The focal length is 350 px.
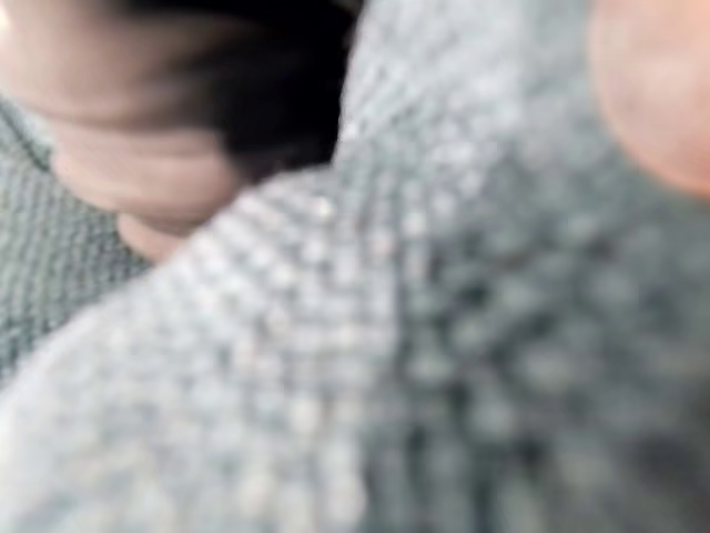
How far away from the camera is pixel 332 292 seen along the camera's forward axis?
18 millimetres

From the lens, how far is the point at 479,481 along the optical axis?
0.01 metres

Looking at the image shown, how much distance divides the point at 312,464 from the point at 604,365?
1.3 centimetres

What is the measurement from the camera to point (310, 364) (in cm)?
1.6

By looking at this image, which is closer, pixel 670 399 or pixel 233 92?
pixel 670 399

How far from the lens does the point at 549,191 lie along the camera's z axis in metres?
0.03

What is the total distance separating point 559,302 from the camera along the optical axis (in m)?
0.02

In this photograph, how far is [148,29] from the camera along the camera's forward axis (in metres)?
0.03

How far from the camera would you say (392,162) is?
0.03m

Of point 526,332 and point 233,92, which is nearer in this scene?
point 526,332

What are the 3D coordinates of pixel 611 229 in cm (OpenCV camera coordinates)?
(1.4, -0.3, 1.8)

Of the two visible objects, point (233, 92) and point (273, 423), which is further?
point (233, 92)

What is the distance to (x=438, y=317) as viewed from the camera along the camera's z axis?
0.02m

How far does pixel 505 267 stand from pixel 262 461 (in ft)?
0.06

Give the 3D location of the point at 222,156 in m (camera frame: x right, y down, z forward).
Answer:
(-0.014, -0.016, 0.043)

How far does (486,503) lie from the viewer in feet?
0.04

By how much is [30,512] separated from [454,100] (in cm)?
3.7

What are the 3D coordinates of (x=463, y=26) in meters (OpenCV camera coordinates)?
(0.008, -0.017, 0.022)

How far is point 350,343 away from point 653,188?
0.02 meters

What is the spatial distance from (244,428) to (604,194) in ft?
0.09

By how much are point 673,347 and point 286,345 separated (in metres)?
0.02
